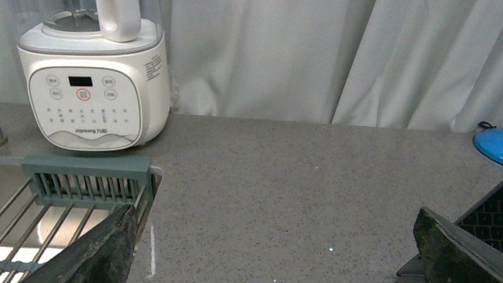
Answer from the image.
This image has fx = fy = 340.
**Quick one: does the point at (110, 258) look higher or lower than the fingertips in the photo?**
lower

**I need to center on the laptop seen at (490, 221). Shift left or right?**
right

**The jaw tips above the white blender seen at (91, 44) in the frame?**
no

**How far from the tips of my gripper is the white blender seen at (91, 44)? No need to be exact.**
45 centimetres

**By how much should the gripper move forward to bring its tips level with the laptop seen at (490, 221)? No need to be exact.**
12 centimetres

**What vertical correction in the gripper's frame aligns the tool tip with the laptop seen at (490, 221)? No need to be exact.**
down: 11 centimetres

